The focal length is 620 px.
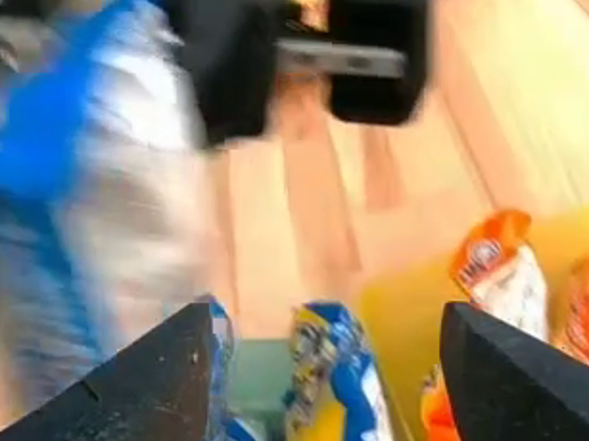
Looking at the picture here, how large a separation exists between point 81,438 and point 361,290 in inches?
14.14

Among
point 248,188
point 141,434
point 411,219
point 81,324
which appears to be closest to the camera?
point 141,434

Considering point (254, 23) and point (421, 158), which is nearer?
point (254, 23)

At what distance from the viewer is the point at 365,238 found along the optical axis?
442 millimetres

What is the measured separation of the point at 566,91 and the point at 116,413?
1.648ft

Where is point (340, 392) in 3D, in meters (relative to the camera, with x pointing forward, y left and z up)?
(0.239, -0.018, -0.066)

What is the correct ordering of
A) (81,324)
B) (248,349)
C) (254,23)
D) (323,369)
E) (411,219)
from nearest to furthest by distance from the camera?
(81,324) < (254,23) < (323,369) < (248,349) < (411,219)

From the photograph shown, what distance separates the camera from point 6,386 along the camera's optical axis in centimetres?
41.8

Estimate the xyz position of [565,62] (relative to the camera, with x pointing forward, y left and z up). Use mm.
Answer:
(518, -222, 130)

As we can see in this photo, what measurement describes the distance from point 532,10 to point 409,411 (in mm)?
400

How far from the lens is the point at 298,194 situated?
0.481m

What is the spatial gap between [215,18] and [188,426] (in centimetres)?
15.3

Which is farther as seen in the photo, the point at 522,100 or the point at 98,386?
the point at 522,100

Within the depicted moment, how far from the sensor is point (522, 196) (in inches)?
17.27

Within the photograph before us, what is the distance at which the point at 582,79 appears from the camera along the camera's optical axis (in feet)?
1.644

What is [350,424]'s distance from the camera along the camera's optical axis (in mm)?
233

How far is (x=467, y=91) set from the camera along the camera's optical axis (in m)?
0.518

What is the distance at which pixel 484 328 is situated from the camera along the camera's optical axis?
97 mm

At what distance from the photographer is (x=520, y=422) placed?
8.2 centimetres

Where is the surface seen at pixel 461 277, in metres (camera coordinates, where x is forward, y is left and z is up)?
(0.288, -0.077, -0.026)

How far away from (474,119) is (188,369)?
45.3 cm

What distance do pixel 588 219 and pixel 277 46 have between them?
0.928ft

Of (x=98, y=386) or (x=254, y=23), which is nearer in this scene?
(x=98, y=386)
